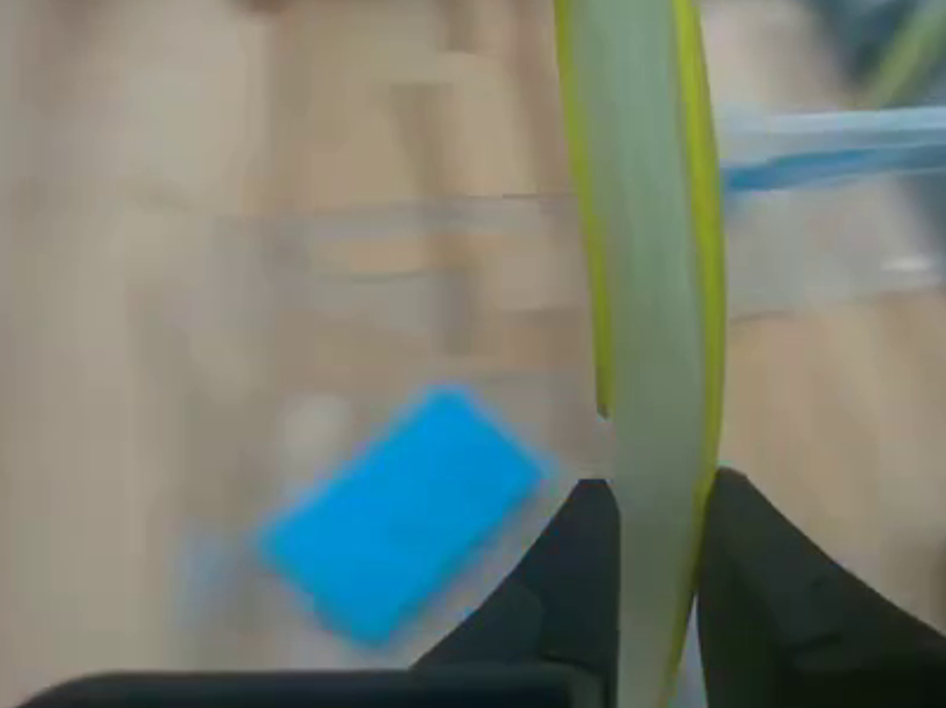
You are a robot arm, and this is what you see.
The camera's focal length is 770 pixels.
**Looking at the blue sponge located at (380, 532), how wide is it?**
0.061 meters

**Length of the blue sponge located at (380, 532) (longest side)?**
0.100 meters

